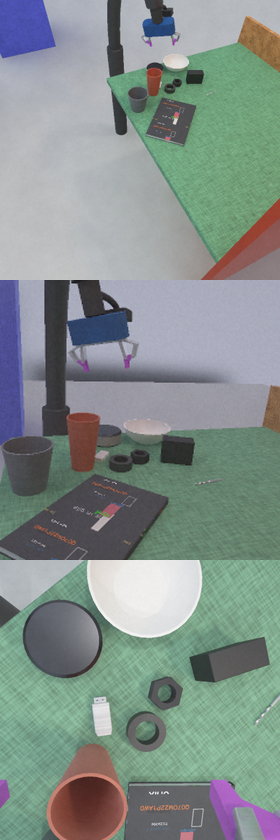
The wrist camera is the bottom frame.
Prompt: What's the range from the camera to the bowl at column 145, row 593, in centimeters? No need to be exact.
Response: 29 cm

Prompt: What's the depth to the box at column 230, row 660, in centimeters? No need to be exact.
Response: 26 cm

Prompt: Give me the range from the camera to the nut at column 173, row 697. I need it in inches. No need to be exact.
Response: 12 in

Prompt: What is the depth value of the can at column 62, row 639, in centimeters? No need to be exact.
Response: 25 cm

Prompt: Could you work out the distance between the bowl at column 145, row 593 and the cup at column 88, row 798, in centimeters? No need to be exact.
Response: 26 cm

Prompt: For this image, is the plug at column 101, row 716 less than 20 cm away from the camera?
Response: Nope

